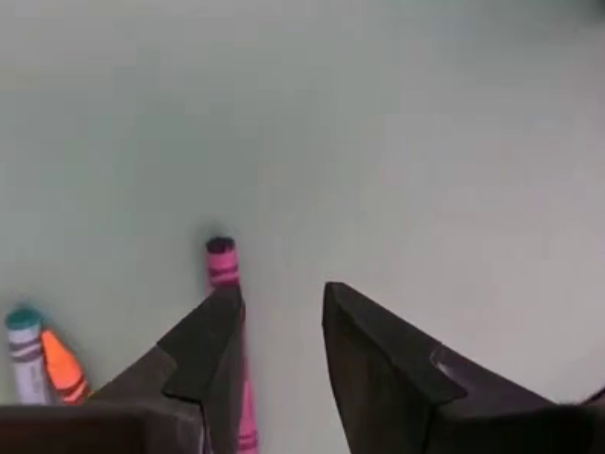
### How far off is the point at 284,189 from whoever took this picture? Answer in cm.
Roughly 13.5 cm.

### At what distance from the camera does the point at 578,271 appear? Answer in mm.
Roughly 201 mm.

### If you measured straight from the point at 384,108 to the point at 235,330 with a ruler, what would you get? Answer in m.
Just about 0.083 m.

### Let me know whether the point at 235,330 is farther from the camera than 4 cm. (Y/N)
Y

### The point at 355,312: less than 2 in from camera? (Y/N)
N

